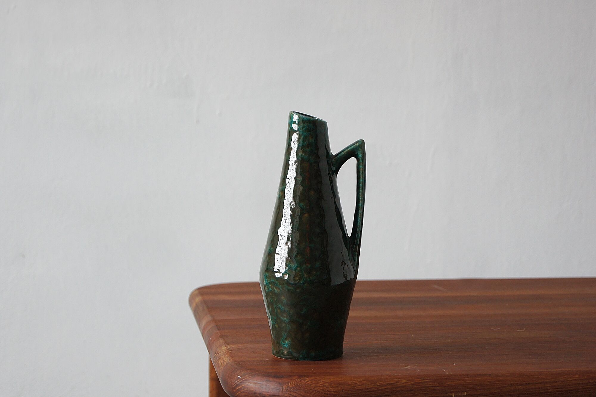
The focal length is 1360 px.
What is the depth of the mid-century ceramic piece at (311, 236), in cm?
122.4
